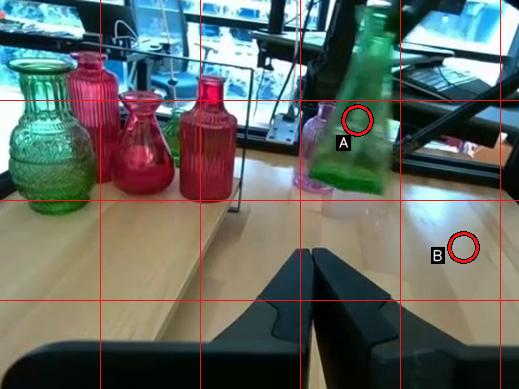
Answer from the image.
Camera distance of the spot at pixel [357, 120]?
Roughly 0.273 m from the viewpoint.
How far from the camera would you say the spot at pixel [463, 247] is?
The spot at pixel [463, 247] sits about 0.477 m away.
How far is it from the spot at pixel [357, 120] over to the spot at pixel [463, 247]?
Best guess: 0.303 m.
